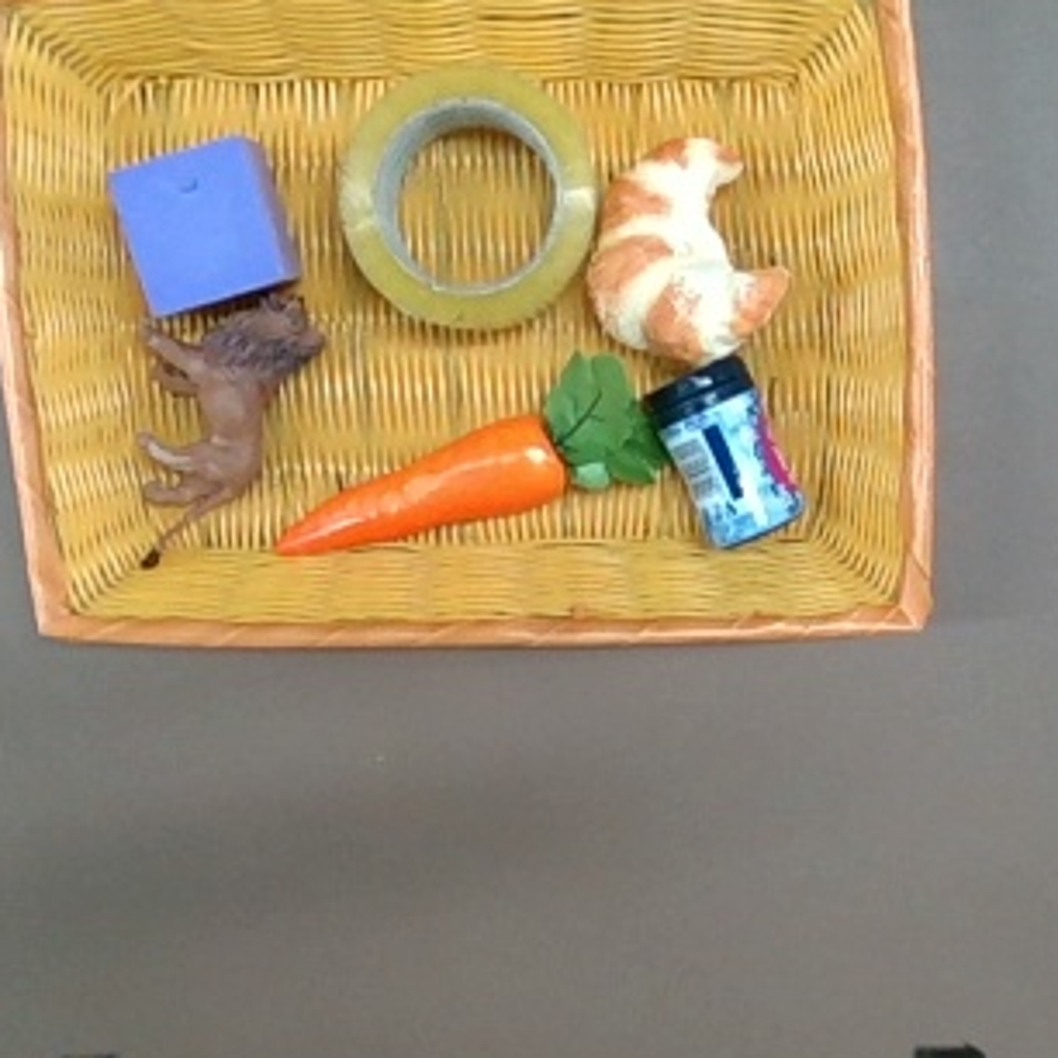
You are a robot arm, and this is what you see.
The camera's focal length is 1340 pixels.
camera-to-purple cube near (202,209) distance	22.1 inches
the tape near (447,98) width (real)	4.3 inches
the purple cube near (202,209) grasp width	2.5 inches
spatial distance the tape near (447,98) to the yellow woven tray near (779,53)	5.9 inches
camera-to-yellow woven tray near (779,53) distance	23.3 inches
